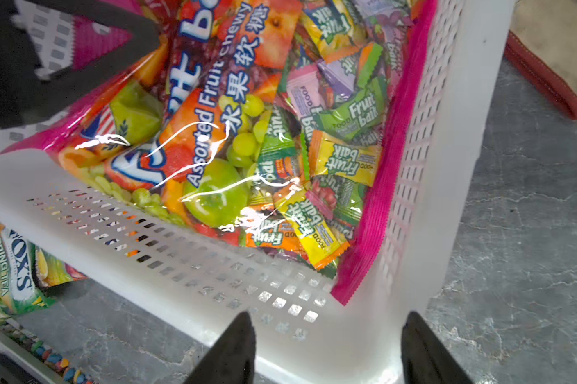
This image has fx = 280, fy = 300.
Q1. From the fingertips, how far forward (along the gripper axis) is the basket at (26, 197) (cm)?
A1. 11.6cm

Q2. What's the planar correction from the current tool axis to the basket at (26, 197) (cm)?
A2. Left: 22.9cm / down: 2.1cm

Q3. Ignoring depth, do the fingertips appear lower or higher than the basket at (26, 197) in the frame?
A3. Lower

